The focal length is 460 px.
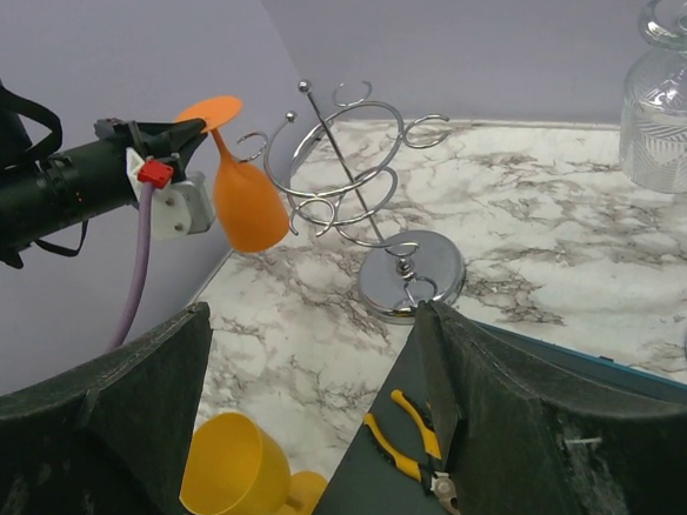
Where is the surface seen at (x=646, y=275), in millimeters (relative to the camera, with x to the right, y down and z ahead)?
(335, 20, 512)

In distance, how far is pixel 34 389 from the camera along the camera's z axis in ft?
0.27

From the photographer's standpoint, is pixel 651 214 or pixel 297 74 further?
pixel 297 74

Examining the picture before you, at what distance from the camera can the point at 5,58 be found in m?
0.56

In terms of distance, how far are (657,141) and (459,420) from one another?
0.26m

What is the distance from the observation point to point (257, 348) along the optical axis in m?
0.67

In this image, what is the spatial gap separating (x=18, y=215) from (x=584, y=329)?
0.54 meters

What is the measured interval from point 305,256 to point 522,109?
1.385 ft

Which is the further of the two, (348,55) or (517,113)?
(348,55)

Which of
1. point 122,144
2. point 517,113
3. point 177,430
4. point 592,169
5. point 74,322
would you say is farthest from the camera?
point 517,113

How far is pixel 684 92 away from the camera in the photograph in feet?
0.83

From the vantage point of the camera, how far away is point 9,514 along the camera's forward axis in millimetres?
61

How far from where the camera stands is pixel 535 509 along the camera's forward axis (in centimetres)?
7.0

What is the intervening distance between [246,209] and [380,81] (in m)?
0.46

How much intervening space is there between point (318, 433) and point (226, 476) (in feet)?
0.47

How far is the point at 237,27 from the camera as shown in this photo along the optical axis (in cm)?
80.9

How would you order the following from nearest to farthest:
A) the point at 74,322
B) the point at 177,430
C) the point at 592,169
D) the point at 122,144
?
the point at 177,430, the point at 122,144, the point at 592,169, the point at 74,322

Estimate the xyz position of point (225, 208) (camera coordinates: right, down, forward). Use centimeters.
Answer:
(-13.5, -5.6, 52.2)

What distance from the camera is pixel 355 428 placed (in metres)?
0.53

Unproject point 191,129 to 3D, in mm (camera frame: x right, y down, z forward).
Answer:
(-144, -121, 431)

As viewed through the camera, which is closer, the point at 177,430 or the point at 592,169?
the point at 177,430

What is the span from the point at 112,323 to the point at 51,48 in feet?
1.35

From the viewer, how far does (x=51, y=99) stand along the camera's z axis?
1.998 feet
